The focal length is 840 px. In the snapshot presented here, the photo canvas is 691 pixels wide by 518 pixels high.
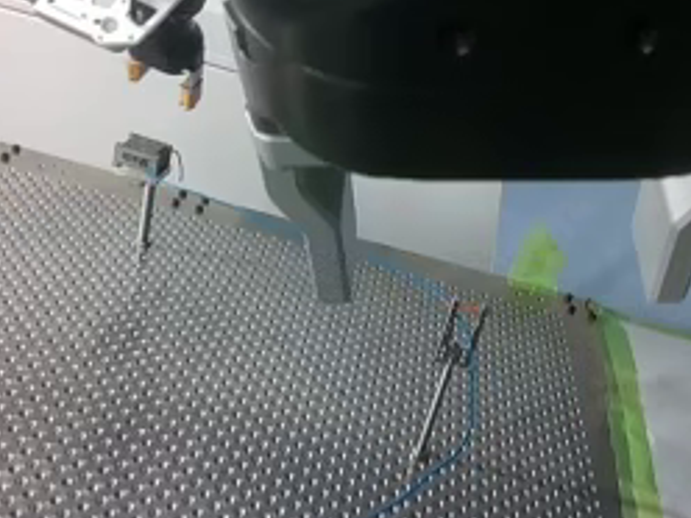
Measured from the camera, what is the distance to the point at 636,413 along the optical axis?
914mm

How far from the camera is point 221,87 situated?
1.528 metres

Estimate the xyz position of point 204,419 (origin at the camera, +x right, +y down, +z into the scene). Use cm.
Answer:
(-12.2, 14.0, 76.1)

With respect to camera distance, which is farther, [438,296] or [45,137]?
[45,137]

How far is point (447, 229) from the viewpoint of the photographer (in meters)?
1.558

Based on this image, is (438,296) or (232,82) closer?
(438,296)

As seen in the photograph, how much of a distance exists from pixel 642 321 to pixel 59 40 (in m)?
1.087

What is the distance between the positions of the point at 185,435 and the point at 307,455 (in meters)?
0.105

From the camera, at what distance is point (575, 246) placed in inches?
52.25

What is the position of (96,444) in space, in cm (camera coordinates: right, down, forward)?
(-19.9, 14.9, 70.7)

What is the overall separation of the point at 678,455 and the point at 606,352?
0.176 meters

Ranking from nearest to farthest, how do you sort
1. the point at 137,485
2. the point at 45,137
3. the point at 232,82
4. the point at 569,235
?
the point at 137,485 → the point at 569,235 → the point at 232,82 → the point at 45,137

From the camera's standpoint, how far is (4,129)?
5.330 ft

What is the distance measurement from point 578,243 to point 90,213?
735mm

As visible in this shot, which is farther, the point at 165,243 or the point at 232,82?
the point at 232,82

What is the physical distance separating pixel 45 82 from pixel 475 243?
0.819 metres

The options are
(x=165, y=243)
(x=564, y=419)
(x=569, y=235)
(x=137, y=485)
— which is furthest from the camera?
(x=569, y=235)

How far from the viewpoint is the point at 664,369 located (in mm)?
1018

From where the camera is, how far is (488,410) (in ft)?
2.817

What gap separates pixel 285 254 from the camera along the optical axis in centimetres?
104.2

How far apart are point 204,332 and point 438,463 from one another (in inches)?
10.67

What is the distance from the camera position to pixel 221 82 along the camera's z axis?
152.4cm

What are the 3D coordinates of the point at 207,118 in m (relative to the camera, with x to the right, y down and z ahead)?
(-0.246, -0.253, 1.556)
